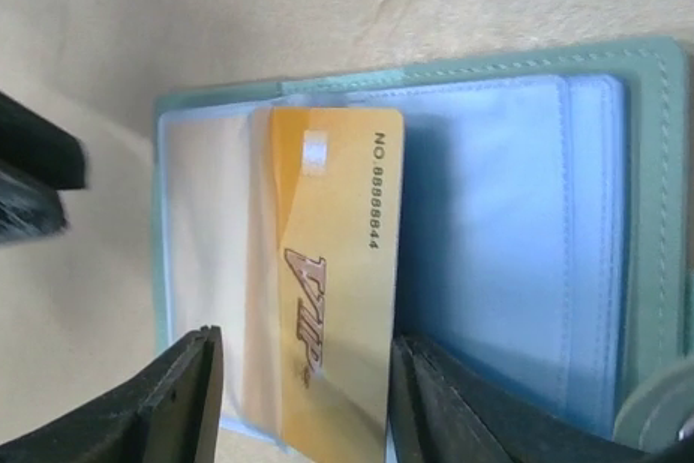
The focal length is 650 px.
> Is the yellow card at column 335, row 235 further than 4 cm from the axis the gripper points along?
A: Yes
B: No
B
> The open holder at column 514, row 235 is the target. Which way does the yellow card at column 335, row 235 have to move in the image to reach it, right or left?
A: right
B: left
A
